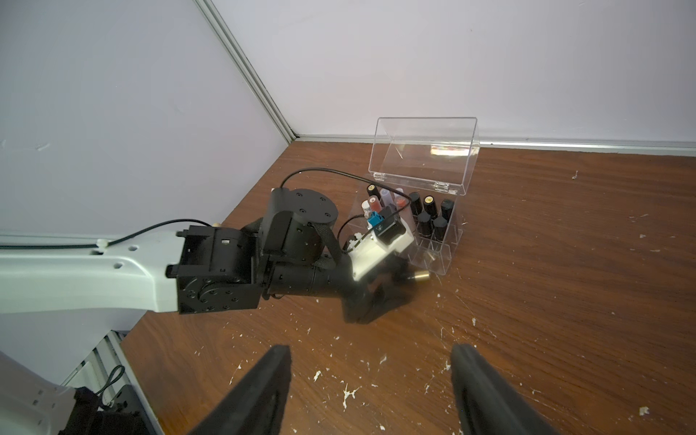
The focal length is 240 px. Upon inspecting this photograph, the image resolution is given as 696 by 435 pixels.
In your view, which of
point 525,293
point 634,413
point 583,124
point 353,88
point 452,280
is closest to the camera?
point 634,413

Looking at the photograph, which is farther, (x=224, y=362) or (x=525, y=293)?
(x=224, y=362)

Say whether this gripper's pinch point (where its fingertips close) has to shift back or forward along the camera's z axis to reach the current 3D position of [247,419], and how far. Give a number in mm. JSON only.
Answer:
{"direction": "back", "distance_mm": 33}

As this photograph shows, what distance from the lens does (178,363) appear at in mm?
487

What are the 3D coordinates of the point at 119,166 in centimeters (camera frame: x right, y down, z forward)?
(-56.3, -11.3, 56.7)

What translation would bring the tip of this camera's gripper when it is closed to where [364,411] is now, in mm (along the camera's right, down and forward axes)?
(6, 194, 233)

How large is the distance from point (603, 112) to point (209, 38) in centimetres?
89.4

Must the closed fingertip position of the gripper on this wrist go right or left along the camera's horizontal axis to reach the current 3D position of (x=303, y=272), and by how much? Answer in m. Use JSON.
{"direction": "left", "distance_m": 0.063}

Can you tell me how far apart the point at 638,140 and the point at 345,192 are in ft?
1.786

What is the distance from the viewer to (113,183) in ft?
1.858

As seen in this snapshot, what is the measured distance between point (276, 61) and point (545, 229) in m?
0.730

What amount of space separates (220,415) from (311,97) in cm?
76.2

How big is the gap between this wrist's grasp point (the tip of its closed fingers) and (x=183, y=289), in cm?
21.2

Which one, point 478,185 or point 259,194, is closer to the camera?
point 478,185

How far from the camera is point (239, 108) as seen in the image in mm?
752

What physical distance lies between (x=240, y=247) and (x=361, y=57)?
1.573ft

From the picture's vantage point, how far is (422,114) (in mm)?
577

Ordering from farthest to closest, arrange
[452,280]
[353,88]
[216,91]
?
1. [216,91]
2. [353,88]
3. [452,280]

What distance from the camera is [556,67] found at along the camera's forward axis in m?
0.390

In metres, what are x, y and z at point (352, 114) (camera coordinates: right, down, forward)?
(-0.018, -0.273, 0.685)

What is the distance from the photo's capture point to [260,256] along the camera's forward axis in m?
0.254

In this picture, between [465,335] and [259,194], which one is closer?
[465,335]

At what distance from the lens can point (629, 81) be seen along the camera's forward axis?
0.355m

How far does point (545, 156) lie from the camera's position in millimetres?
474

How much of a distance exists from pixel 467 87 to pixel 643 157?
30.7cm

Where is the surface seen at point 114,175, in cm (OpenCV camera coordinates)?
(-57.2, -9.1, 56.4)

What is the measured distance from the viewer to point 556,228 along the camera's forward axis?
38.4 cm
